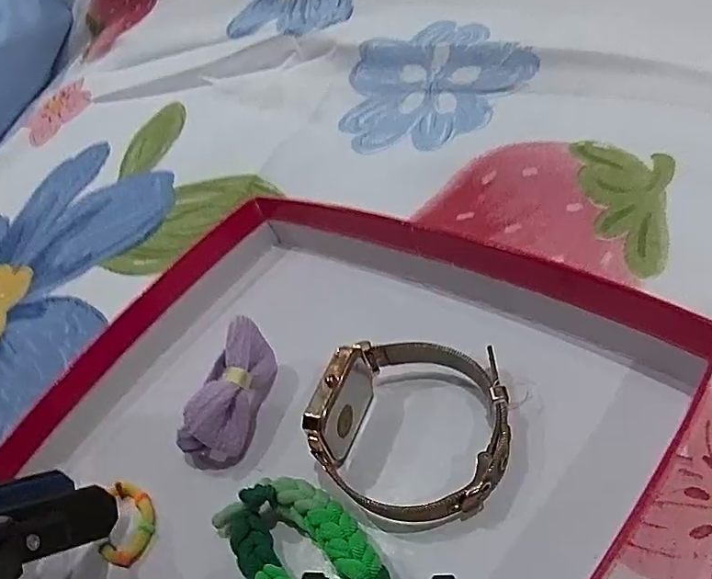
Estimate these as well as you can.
**Which of these is closer to the viewer: the spot at pixel (191,426) or the spot at pixel (522,194)?
(A) the spot at pixel (191,426) (B) the spot at pixel (522,194)**
A

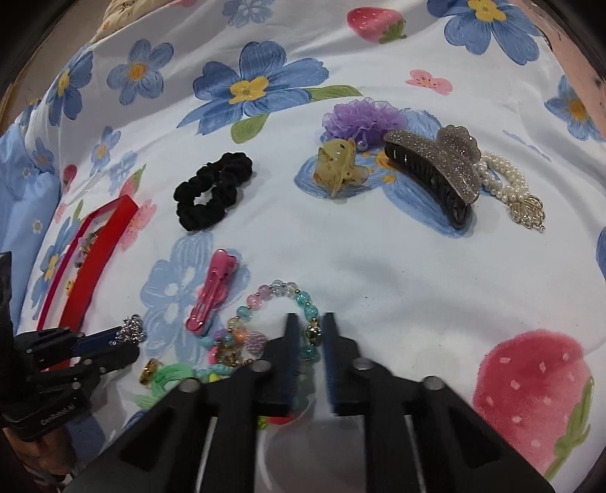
**Which of these is closer to the viewer: the spot at pixel (442,315) or the spot at pixel (240,277)?
(A) the spot at pixel (240,277) (B) the spot at pixel (442,315)**
B

